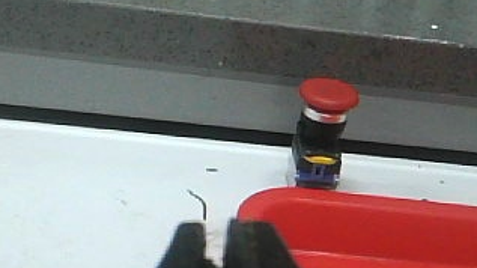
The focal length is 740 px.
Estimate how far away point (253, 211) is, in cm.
41.3
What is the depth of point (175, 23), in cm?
51.7
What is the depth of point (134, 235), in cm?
43.4
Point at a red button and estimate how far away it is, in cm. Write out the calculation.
Position in the image: (328, 95)
Endpoints: (301, 95), (358, 95)
Size in the image = 358 − 301 = 57 px
Physical size ≈ 3.6 cm
Distance = focal length × physical size / size in the image = 740 × 3.6 / 57 = 46.7 cm
